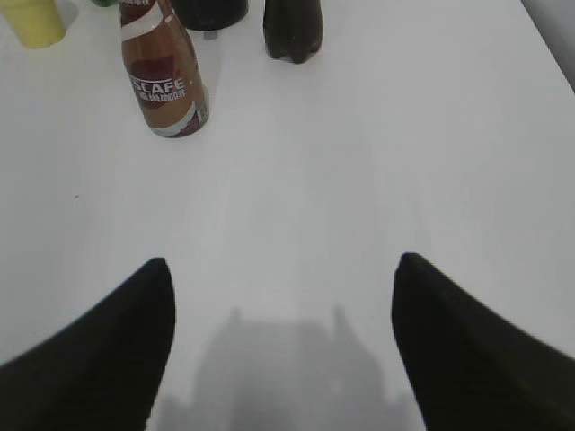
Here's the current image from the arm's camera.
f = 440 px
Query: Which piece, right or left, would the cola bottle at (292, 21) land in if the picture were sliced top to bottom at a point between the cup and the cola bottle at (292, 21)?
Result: right
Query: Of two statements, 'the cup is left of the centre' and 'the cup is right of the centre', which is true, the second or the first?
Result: the first
